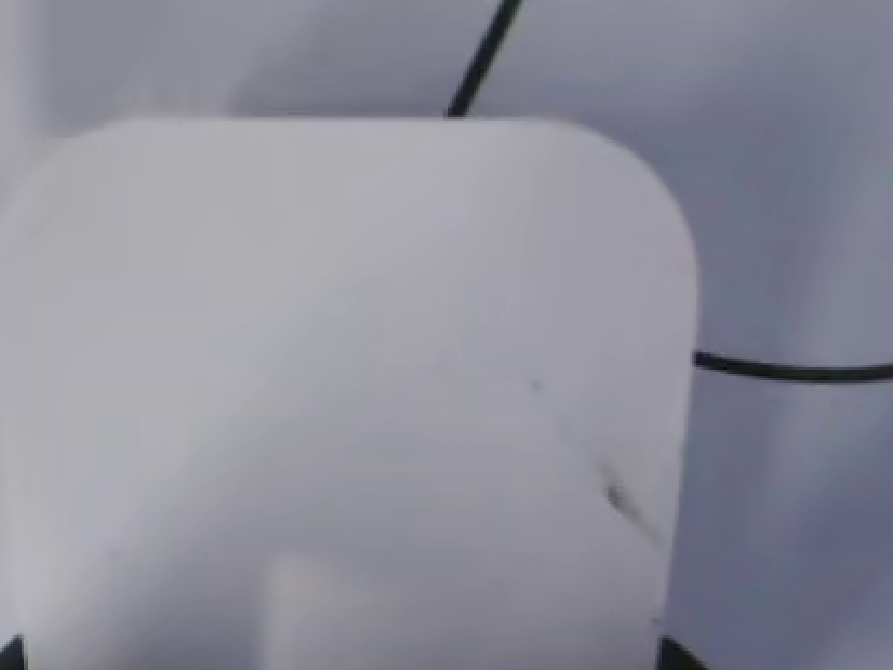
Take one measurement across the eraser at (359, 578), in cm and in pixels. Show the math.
Actual span: about 6.1 cm
Endpoints: (14, 578), (664, 578)
Span in the image = 664 - 14 = 650 px
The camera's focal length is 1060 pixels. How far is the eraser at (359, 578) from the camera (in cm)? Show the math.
Distance from the camera = focal length * actual span / span in the image = 1060 * 6.1 / 650 = 9.9 cm
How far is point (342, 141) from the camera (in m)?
0.091
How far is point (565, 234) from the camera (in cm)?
9.2
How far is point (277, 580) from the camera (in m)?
0.100
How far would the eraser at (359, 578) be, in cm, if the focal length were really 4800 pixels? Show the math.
Distance from the camera = focal length * actual span / span in the image = 4800 * 6.1 / 650 = 45.0 cm
